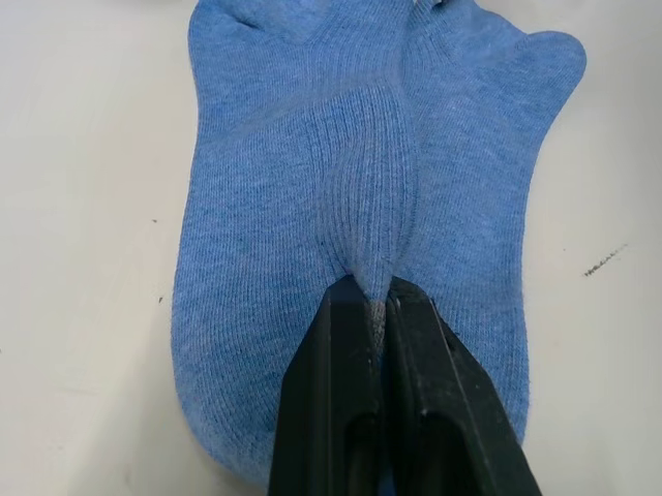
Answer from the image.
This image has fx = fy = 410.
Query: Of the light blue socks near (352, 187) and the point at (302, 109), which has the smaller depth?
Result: Of the light blue socks near (352, 187) and the point at (302, 109), nearest the camera position is the light blue socks near (352, 187).
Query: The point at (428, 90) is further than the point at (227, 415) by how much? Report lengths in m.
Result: The range offset of the point at (428, 90) beyond the point at (227, 415) is 0.052 m.
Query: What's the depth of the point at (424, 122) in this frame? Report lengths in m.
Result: Looking through the camera, the point at (424, 122) is about 0.131 m away.
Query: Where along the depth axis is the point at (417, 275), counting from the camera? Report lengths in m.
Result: The point at (417, 275) appears at a camera distance of 0.100 m.
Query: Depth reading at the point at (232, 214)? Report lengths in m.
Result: In this image, the depth of the point at (232, 214) is roughly 0.116 m.
